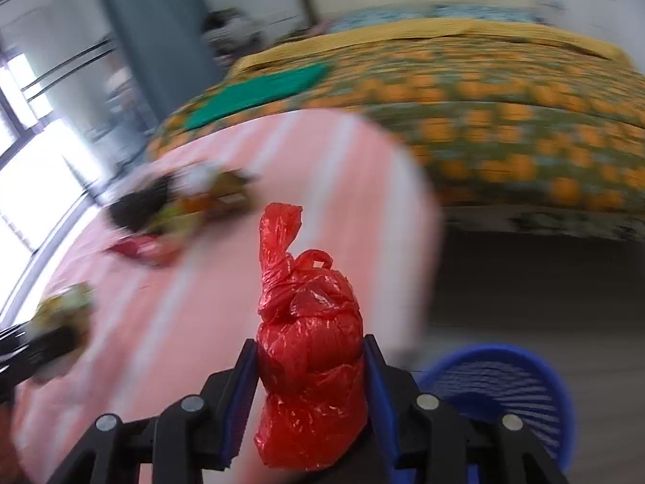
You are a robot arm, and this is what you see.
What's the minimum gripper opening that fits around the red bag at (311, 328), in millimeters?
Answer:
41mm.
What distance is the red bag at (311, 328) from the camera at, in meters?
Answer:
0.106m.
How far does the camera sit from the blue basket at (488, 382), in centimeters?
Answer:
39.4cm.
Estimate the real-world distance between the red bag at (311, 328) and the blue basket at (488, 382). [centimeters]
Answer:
44.2cm.
